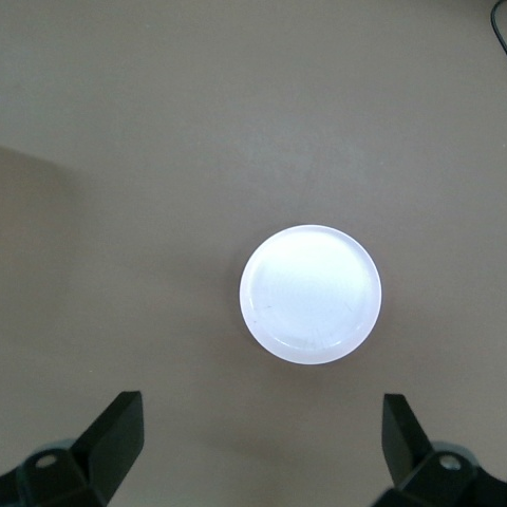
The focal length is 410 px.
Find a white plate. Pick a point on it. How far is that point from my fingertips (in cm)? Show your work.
Where the fingertips would meet: at (267, 404), depth ≈ 16.4 cm
White plate: at (311, 282), depth ≈ 54.6 cm
Forward = object depth − fingertip depth = 54.6 − 16.4 = 38.2 cm
Right of the fingertips ≈ 3.3 cm
Down from the fingertips ≈ -2.3 cm
Total distance = √(forward² + right² + down²) = √(38.2² + 3.3² + (-2.3)²) = 38.4 cm
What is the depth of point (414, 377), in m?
0.56
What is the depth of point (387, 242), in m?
0.54
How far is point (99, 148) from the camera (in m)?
0.54
